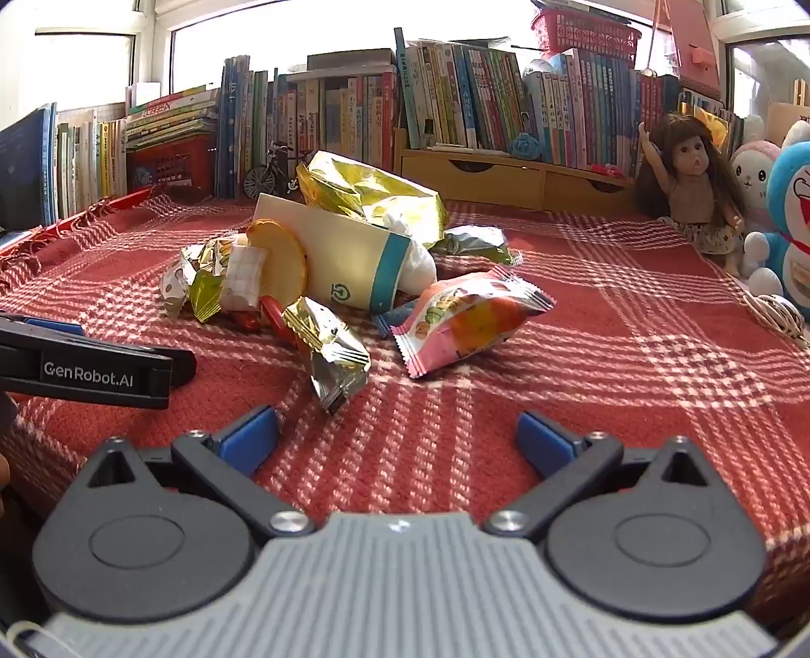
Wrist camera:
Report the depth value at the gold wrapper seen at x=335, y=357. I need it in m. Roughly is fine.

Roughly 0.15 m from the viewpoint.

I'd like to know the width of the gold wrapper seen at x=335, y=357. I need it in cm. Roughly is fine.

roughly 3 cm

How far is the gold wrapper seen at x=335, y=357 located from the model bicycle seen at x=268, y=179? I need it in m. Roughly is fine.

Around 0.61 m, point to point.

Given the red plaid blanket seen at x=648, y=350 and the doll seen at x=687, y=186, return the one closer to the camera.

The red plaid blanket.

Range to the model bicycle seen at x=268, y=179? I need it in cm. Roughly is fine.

That's 64 cm.

